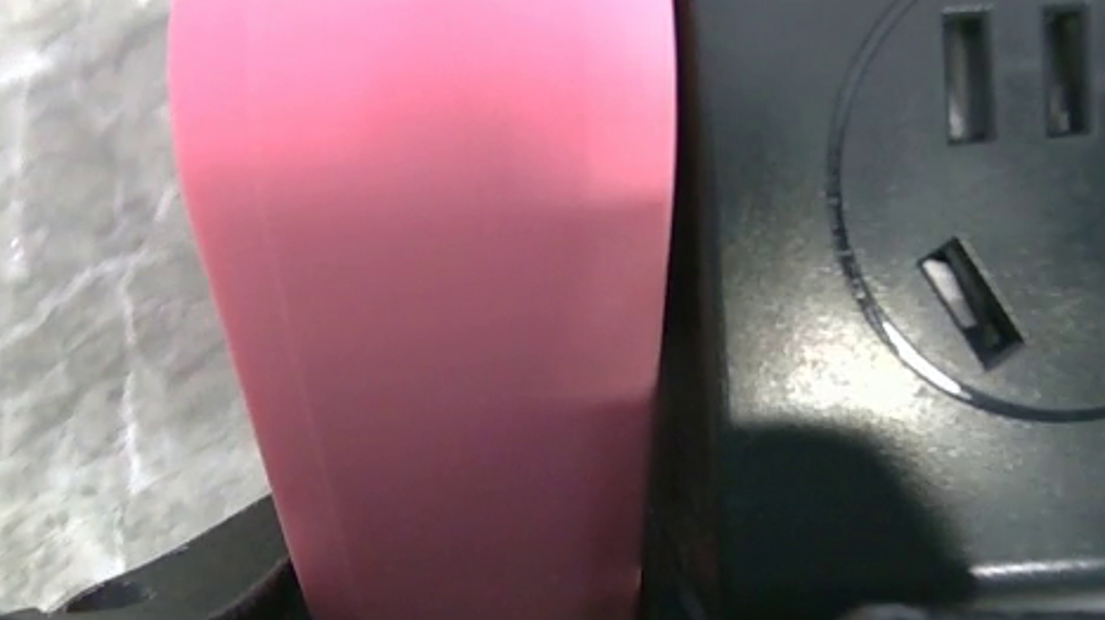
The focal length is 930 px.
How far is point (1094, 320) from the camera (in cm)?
6.4
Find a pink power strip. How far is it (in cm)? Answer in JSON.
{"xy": [424, 88], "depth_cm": 5.7}
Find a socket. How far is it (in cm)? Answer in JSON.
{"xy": [987, 349], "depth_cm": 6.5}
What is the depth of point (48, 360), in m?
0.185
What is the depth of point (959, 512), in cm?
6.4
